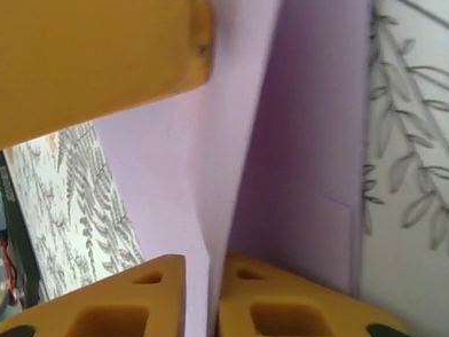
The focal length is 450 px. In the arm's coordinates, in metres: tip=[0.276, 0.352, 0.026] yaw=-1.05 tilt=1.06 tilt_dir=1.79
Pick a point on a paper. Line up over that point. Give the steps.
Paper: at (310, 64)
Going straight down, the gripper lands at: (244, 260)
Gap right in the picture ≈ 0.017 m
Gap up in the picture ≈ 0.044 m
Picture right, in the arm's axes = (cos(yaw), sin(yaw)) = (cos(-1.05), sin(-1.05)) = (0.498, -0.867)
Picture up, in the arm's axes = (-sin(yaw), cos(yaw)) = (0.867, 0.498)
Move = gap right · picture right + gap up · picture up = 0.017 · (0.498, -0.867) + 0.044 · (0.867, 0.498) = (0.047, 0.007) m
Goal = tip + move = (0.276, 0.352) + (0.047, 0.007) = (0.323, 0.359) m
Length of the move = √(0.047² + 0.007²) = 0.048 m
Already lined up (within 0.02 m)? 0.048 ≥ 0.02, so no
